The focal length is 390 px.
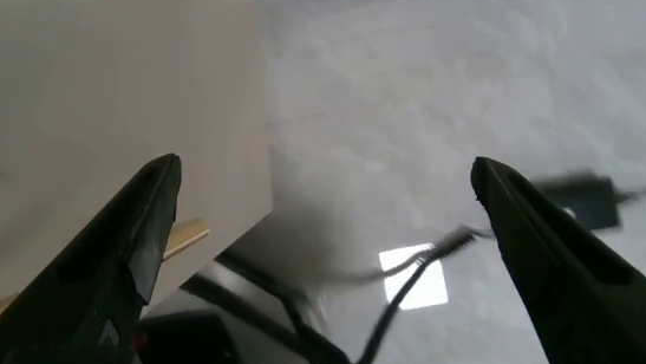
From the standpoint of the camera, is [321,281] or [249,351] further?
[321,281]

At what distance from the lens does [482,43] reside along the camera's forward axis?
0.72 metres

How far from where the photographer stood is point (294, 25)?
0.72m

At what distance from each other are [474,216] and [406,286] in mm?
181

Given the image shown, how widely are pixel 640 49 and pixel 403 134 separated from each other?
0.44m

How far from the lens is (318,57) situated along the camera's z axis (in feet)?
2.37

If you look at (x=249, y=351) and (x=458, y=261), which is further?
(x=458, y=261)

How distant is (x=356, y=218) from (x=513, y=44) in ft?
1.40

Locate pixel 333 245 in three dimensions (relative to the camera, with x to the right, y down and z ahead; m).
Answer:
(0.019, 0.121, 0.742)

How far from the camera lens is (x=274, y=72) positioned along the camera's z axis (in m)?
0.73

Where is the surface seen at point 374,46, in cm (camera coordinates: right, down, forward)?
(9.6, -25.1, 71.9)

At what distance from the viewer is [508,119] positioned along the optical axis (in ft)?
2.32

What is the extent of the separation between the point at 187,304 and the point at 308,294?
0.905 ft

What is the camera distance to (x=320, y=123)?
726mm

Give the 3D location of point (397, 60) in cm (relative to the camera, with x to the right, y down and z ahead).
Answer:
(13.8, -22.5, 72.3)

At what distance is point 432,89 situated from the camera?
2.405 feet

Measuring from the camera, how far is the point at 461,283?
73.5 centimetres

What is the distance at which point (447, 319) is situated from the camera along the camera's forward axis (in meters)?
0.75

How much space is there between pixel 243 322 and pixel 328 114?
394 millimetres

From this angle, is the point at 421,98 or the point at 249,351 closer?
the point at 249,351

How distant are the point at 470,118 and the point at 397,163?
0.15m
